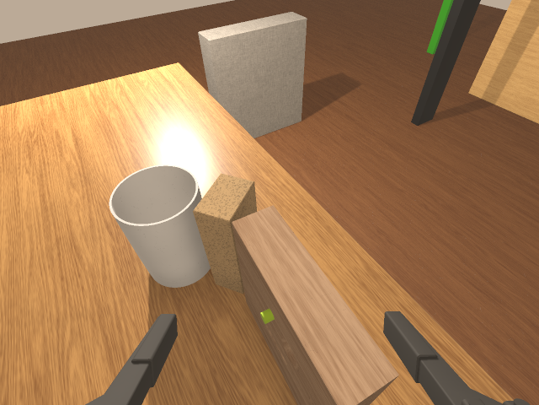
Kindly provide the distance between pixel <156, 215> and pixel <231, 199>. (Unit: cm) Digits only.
16.3

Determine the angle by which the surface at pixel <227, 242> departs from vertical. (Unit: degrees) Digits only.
0

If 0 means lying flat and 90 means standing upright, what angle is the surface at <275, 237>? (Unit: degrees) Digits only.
0

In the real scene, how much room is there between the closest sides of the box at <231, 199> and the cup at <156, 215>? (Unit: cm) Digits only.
1.6

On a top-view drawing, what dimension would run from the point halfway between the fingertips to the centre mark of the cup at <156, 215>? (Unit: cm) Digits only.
22.4

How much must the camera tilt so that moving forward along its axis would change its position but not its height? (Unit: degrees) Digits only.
46

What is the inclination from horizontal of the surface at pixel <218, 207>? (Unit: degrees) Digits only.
0

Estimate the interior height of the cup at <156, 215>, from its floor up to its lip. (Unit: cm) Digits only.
12.9

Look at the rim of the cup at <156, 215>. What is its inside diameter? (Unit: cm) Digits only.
9.1

